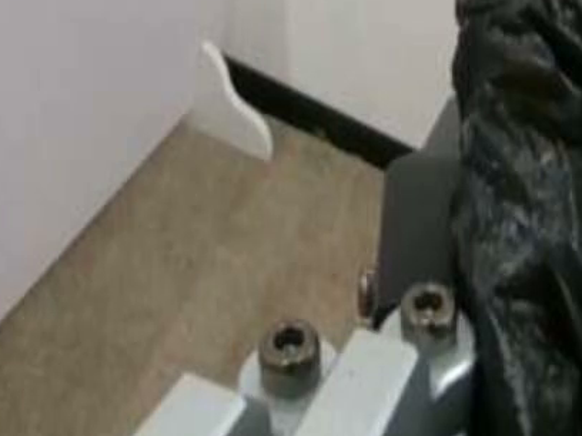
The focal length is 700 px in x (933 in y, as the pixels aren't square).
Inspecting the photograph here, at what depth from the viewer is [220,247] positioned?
0.949 m

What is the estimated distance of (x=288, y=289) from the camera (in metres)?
0.926

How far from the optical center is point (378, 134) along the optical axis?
1157mm

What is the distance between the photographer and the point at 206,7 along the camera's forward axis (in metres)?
1.061

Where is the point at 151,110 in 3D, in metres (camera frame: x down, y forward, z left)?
(-0.111, 0.981, 0.180)

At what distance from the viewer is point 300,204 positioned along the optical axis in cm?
105.8

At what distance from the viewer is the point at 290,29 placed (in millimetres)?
1153

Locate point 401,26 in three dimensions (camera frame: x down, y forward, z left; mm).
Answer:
(-232, 1094, -178)

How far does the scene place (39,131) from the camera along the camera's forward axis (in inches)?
28.79

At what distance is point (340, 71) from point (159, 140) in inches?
11.96

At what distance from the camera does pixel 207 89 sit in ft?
3.612

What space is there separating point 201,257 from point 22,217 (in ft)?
0.778

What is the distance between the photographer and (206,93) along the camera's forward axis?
1.103 m

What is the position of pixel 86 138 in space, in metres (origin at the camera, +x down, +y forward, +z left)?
(-0.069, 0.830, 0.222)
